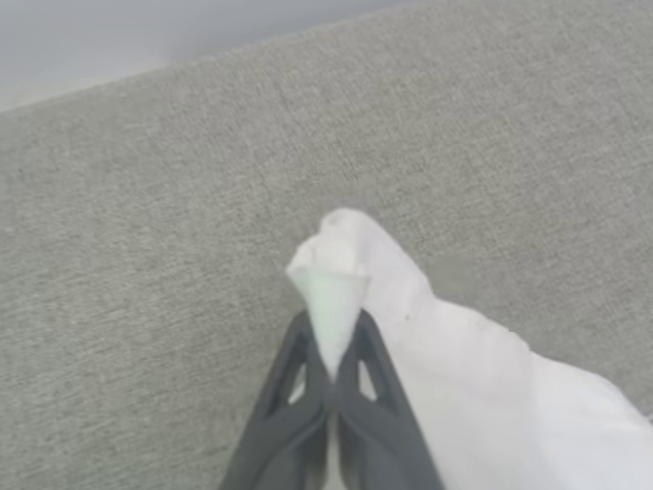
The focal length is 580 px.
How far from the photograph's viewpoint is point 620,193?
22.0 centimetres

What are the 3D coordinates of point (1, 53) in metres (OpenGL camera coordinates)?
(-0.213, 0.126, -0.394)

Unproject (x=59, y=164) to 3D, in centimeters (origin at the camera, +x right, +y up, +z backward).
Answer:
(-10.5, 3.2, -23.6)

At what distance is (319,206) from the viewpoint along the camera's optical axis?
0.219 metres

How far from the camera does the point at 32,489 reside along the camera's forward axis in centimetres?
17.5

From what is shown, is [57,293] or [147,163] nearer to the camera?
[57,293]

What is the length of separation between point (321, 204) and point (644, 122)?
0.139m

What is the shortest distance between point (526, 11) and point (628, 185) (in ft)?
0.329

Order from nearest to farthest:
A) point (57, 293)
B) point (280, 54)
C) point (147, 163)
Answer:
point (57, 293) < point (147, 163) < point (280, 54)

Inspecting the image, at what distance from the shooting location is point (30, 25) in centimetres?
38.2

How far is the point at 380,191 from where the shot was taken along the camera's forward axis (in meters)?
0.221

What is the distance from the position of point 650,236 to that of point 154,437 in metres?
0.189

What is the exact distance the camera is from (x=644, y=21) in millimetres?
263

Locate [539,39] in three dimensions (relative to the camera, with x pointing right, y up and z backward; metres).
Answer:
(0.095, 0.092, -0.259)

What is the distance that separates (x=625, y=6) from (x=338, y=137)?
15.5 centimetres

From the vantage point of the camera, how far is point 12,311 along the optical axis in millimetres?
203

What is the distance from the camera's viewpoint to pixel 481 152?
9.02 inches

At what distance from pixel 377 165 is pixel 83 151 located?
0.386ft

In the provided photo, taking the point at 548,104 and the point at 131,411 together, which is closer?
the point at 131,411

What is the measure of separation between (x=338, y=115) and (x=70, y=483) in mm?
165

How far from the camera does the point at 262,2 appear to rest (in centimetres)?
42.0

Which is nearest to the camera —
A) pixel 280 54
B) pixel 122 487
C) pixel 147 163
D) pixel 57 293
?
pixel 122 487
